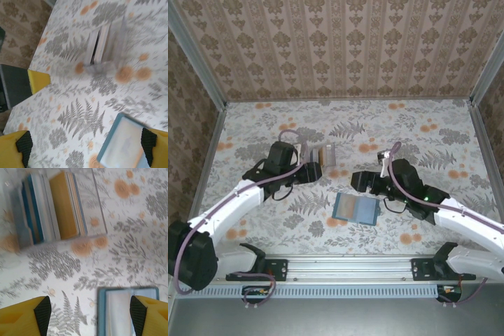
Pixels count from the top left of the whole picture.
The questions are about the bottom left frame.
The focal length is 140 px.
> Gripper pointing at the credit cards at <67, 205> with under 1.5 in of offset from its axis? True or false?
False
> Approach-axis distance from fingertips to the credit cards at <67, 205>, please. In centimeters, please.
~11.1 cm
